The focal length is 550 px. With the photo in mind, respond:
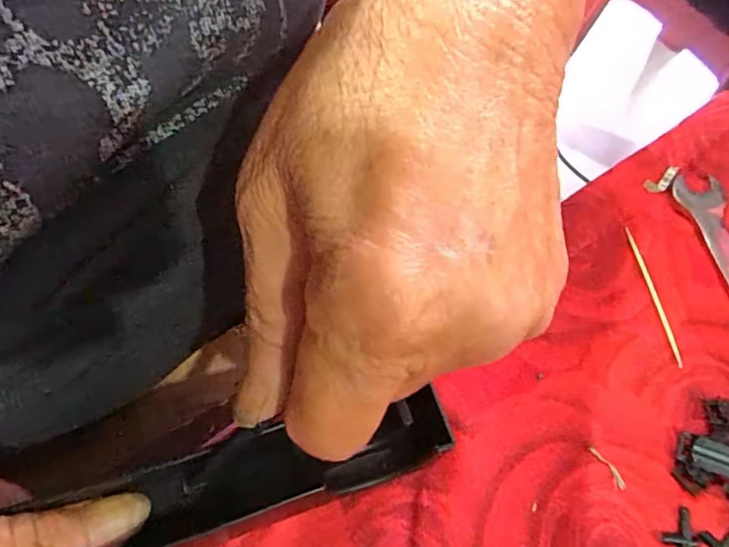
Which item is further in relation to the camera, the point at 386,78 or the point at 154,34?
the point at 154,34

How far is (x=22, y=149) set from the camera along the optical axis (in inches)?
5.55

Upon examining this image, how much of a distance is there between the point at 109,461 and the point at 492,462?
14.4 cm

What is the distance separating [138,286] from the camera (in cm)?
18.4

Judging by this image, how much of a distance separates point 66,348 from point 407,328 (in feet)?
0.405

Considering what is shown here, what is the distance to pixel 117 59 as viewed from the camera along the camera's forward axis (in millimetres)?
152

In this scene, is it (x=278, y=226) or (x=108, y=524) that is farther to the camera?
(x=108, y=524)

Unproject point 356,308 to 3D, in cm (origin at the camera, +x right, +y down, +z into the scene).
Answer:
(-0.1, 0.7, 10.6)

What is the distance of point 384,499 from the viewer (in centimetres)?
18.8

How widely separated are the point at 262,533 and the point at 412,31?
0.161m

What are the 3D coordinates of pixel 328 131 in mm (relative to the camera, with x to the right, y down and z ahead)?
(-7, -29, 116)

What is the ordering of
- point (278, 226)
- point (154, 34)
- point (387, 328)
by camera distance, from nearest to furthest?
point (387, 328), point (278, 226), point (154, 34)

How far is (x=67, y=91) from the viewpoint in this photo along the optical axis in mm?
146

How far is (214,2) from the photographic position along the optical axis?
0.167 m

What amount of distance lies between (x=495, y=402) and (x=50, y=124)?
16.5 cm

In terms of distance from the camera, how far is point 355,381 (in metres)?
0.117

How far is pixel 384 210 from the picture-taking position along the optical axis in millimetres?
109

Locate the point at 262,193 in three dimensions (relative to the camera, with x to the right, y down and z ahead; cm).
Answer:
(-2.3, -1.8, 13.0)

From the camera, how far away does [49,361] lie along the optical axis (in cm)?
17.5

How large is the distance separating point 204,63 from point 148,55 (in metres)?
0.019

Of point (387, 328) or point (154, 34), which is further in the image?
point (154, 34)

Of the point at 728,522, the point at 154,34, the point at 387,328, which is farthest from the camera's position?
the point at 728,522

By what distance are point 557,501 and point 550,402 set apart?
3.5 cm
